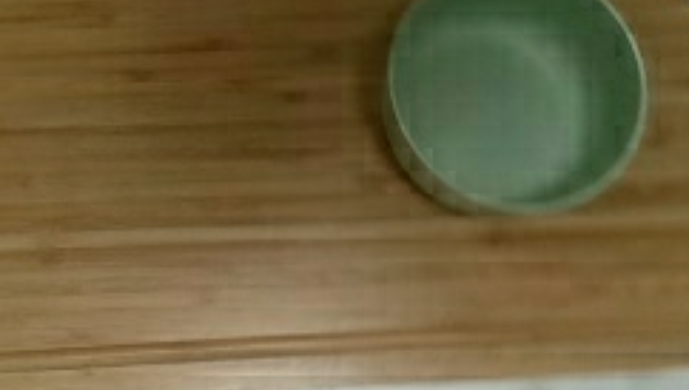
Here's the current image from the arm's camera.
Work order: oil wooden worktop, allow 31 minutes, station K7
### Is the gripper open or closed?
can't tell, not in view

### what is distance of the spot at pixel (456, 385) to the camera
about 0.433 meters

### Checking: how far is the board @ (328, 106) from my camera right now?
about 0.433 meters

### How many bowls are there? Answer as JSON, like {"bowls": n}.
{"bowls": 1}

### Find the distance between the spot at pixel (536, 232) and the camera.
about 0.440 meters

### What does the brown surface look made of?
wood, possibly bamboo

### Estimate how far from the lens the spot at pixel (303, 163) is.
about 0.427 meters

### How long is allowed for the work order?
31 minutes

